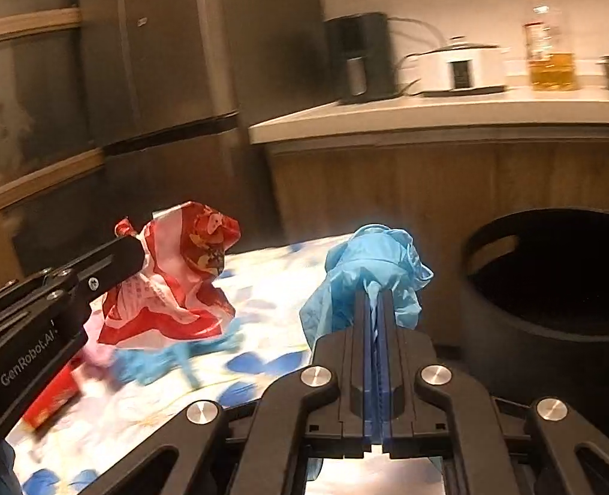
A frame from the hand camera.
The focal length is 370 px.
The camera sees the surface at (191, 301) at a depth of 198 millimeters.
In camera coordinates, the surface at (572, 219) has a depth of 323 millimeters.
The distance between the lens and the surface at (80, 391) is 325 millimeters.
The range from the camera to the surface at (111, 332) is 196 millimeters.
The estimated depth of the surface at (470, 138) from the camera is 730 millimeters.
Out of the surface at (169, 304) and the surface at (83, 90), the one further from the camera is the surface at (83, 90).
